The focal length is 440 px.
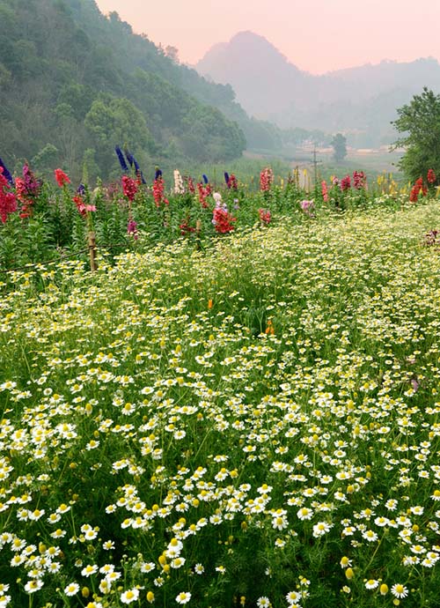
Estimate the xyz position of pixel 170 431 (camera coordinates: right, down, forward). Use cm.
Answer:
(-31, 78, 272)

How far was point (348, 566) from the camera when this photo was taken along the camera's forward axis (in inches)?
92.0

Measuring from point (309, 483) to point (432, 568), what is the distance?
30.5 inches

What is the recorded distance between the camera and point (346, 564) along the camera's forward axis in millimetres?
2117

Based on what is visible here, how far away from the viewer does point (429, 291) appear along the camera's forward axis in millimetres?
5566

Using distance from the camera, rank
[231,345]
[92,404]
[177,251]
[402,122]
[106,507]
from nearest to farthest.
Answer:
[106,507], [92,404], [231,345], [177,251], [402,122]

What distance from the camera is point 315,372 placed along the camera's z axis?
12.3 ft

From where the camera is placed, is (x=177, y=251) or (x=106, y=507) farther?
(x=177, y=251)

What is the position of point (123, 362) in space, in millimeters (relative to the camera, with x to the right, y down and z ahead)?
(-805, 489, 3699)

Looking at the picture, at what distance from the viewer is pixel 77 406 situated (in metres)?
3.07

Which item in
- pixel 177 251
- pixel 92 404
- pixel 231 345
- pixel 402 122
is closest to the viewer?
pixel 92 404

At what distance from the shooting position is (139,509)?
2178 mm

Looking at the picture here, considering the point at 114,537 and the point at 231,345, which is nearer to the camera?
the point at 114,537

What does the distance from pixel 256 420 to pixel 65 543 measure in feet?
4.43

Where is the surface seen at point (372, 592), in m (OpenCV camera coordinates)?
(0.76, 1.44, 2.22)

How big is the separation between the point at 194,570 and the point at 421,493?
1.48 m

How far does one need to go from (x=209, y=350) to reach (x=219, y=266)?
9.07ft

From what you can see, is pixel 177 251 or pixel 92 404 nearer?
pixel 92 404

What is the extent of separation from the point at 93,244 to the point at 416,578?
645 cm

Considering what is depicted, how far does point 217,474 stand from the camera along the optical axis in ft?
7.99

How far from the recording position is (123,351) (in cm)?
378

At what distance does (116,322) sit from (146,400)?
1980mm

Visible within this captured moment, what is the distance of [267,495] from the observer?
2.49m
